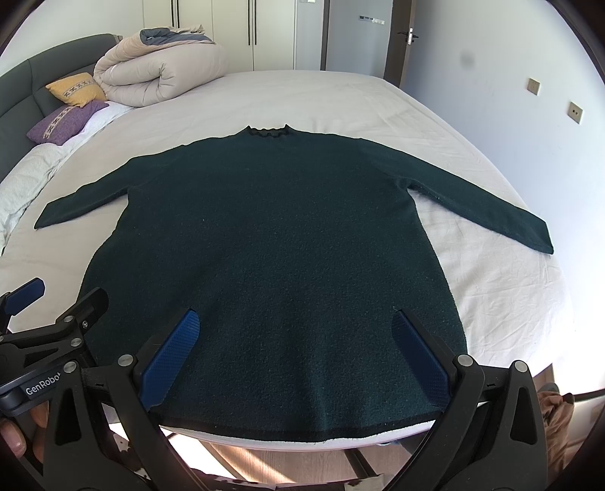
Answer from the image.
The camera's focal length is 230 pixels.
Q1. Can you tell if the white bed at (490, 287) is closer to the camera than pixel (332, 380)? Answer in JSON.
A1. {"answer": false}

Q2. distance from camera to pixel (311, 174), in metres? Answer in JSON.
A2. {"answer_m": 0.465}

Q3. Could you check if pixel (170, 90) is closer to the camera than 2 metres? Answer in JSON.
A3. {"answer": true}

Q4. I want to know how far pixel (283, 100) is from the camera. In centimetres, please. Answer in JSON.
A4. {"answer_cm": 87.9}

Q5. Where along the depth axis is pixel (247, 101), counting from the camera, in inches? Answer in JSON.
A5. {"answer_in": 34.3}

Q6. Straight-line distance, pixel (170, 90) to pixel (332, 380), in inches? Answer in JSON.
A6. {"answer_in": 66.4}

